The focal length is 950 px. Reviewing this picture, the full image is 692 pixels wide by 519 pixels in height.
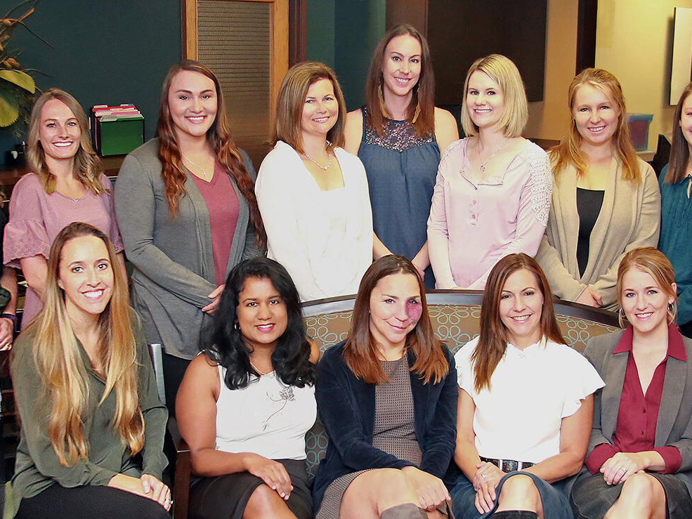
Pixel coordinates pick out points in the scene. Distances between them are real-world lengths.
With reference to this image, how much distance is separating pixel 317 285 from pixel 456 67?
134 inches

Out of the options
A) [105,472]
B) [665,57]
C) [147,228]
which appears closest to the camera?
[105,472]

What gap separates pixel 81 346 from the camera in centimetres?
251

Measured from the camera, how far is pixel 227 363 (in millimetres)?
2660

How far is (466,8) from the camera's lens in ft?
19.9

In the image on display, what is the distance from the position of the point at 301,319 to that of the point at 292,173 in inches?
19.8

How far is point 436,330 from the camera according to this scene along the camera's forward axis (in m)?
3.04

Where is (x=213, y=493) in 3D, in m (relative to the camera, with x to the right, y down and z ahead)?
(-0.34, 0.61, 2.48)

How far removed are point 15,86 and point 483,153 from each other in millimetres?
2750

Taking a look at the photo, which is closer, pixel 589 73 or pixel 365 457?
pixel 365 457

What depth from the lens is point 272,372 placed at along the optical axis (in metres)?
2.71

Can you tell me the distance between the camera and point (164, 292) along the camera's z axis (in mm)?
2947

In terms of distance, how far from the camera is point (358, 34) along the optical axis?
6.30 metres

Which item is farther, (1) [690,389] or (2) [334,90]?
(2) [334,90]

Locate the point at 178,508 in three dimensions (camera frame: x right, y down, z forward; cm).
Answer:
(-42, 62, 239)

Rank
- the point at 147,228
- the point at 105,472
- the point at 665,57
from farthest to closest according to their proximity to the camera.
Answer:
the point at 665,57, the point at 147,228, the point at 105,472

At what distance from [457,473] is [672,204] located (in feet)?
3.94

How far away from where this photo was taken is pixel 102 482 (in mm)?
2425

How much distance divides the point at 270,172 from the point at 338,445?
918mm

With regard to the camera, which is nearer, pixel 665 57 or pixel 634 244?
pixel 634 244

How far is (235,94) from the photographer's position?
227 inches

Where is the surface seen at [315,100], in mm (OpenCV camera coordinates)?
(-96, -505, 3033)

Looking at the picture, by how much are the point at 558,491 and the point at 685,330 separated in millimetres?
997
